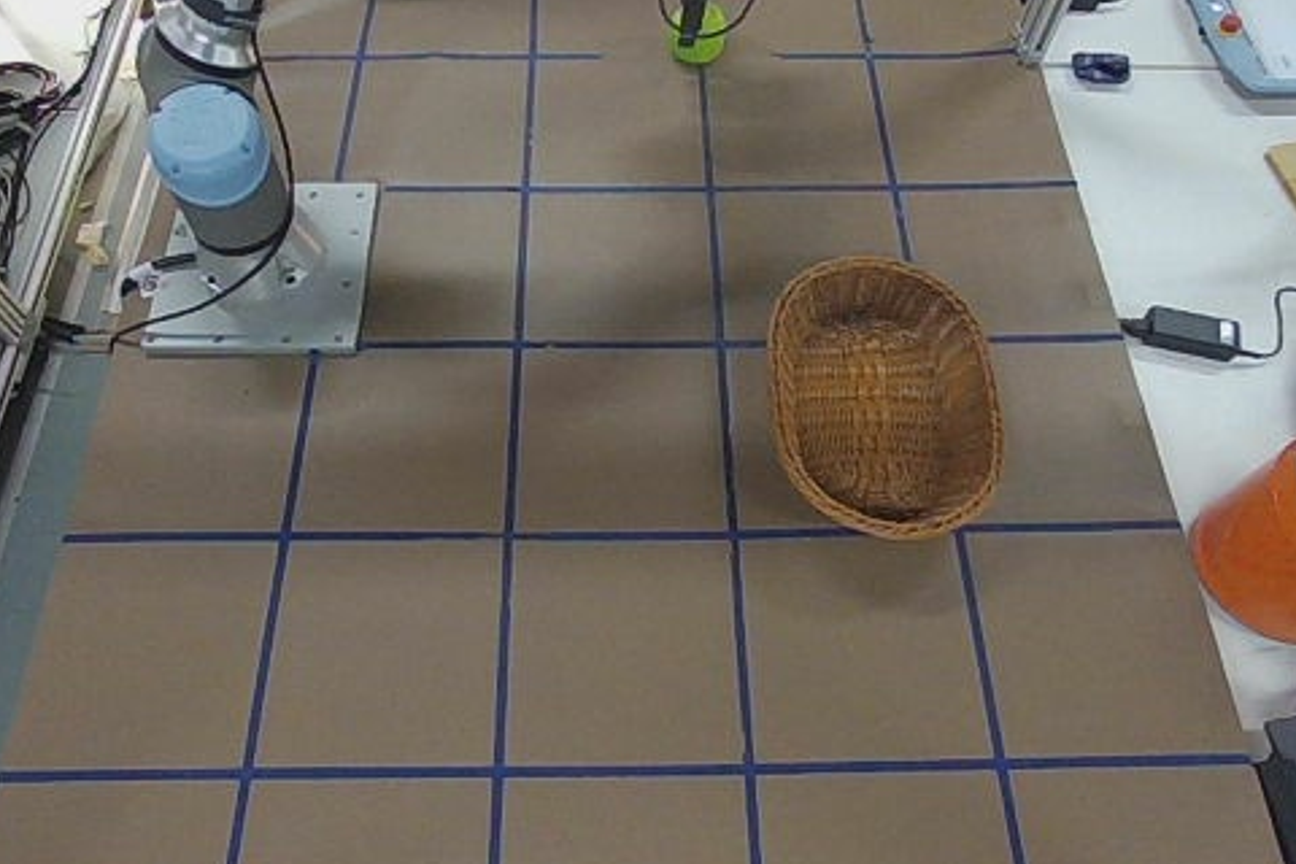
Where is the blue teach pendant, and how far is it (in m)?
(1273, 28), 1.518 m
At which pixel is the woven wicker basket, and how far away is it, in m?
(886, 390), 1.127 m
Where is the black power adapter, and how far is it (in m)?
(1210, 333), 1.246 m
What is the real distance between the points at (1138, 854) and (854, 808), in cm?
25.6
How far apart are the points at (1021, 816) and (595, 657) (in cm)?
42.3
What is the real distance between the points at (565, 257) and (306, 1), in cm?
61.1
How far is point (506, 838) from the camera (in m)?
0.918
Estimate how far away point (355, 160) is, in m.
1.322
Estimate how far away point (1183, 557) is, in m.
1.054
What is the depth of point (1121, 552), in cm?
104.9
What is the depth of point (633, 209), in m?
1.284
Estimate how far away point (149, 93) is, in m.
1.096
